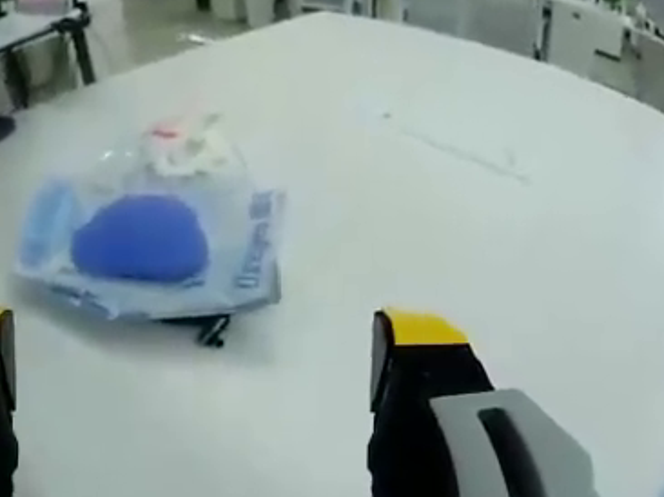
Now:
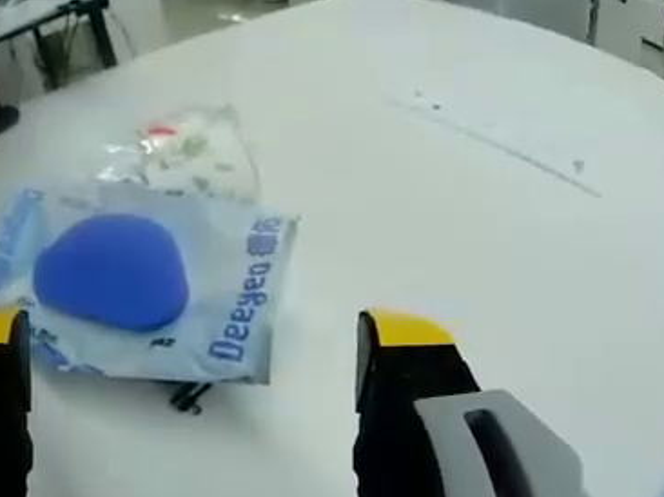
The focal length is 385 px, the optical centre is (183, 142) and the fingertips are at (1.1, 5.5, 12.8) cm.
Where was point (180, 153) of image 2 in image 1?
[184, 150]
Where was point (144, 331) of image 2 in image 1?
[174, 280]
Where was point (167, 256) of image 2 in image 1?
[190, 223]
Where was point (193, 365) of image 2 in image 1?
[221, 297]
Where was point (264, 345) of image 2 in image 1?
[274, 275]
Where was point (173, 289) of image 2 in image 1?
[196, 247]
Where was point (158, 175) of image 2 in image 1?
[167, 167]
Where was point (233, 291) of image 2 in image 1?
[243, 243]
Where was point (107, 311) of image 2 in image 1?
[142, 269]
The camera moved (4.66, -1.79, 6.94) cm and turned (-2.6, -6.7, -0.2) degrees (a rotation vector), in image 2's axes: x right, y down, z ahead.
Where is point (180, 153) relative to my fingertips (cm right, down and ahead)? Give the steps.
Same point in image 1: (184, 150)
Lens distortion: small
With the camera's turn undone = (184, 150) rotated by (2.6, 6.7, 0.2) degrees = (229, 133)
Parallax in x = 229 − 180 = 49 px
Pixels from centre = 229 − 183 = 46 px
Depth = (focal length × move right − pixels from centre × move ahead) ÷ parallax = (385 × 4.66 − 46 × 6.94) ÷ 49 = (1794.1 − 319.24) ÷ 49 = 1474.86 ÷ 49 = 30.1 cm
Right of the camera = (x − centre x) × depth ÷ focal length = (180 − 183) × 30.1 ÷ 385 = -0.2 cm
Down from the camera = (y − centre y) × depth ÷ focal length = (153 − 142) × 30.1 ÷ 385 = 0.9 cm
From the fingertips = (right, down, depth) − fingertips = (-0.2, 0.9, 30.1) − (1.1, 5.5, 12.8) = (-1.3, -4.6, 17.3) cm
Between the fingers? no
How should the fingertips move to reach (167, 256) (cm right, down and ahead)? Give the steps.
Same point in image 1: (190, 223)
Lens distortion: small
With the camera's turn undone = (190, 223) rotated by (2.6, 6.7, 0.2) degrees = (235, 206)
Parallax in x = 235 − 167 = 68 px
Pixels from centre = 235 − 183 = 52 px
Depth = (focal length × move right − pixels from centre × move ahead) ÷ parallax = (385 × 4.66 − 52 × 6.94) ÷ 68 = (1794.1 − 360.88) ÷ 68 = 1433.22 ÷ 68 = 21.1 cm
Right of the camera ≈ -0.9 cm
Down from the camera ≈ 6.4 cm
From the fingertips = (right, down, depth) − fingertips = (-0.9, 6.4, 21.1) − (1.1, 5.5, 12.8) = (-2.0, 0.9, 8.3) cm
Between the fingers? no
